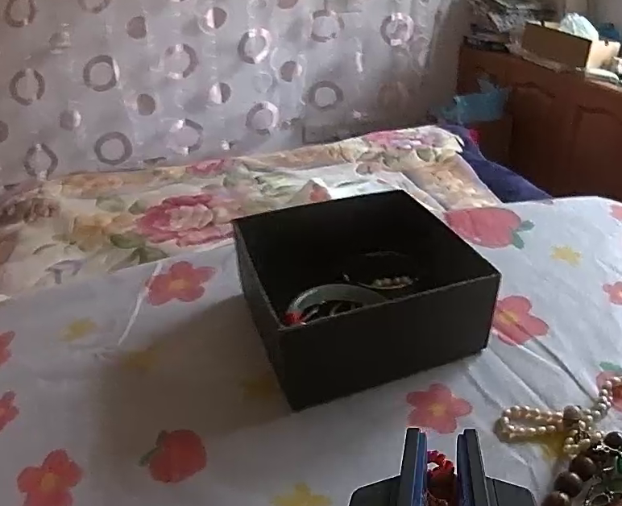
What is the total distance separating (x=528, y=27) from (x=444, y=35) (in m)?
0.47

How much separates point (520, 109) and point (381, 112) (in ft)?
2.09

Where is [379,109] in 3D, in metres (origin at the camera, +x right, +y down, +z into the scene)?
(0.285, -0.660, 2.194)

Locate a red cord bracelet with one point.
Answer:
[441, 487]

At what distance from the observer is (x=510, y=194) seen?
3.792ft

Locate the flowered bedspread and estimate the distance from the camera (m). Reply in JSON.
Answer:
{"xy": [122, 418], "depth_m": 0.263}

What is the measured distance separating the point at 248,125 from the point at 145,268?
5.958 ft

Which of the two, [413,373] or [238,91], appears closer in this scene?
[413,373]

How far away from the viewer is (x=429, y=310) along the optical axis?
0.25 meters

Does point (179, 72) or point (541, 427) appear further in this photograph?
point (179, 72)

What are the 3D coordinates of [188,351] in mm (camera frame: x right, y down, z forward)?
(-80, 60, 309)

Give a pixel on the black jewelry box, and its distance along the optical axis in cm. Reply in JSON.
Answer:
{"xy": [363, 289], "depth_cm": 31.7}

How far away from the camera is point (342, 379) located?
259 mm

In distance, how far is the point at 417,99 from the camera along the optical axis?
2.21 m

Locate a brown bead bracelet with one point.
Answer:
(613, 499)

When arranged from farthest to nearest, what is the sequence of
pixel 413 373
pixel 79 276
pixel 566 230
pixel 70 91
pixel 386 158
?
1. pixel 70 91
2. pixel 386 158
3. pixel 79 276
4. pixel 566 230
5. pixel 413 373

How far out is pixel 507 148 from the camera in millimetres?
1937

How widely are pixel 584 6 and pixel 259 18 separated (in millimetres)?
1411

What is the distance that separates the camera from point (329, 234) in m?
0.35

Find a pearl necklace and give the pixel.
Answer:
(573,418)

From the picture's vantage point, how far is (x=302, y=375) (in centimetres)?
24.6

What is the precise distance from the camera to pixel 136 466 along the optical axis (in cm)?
23.3
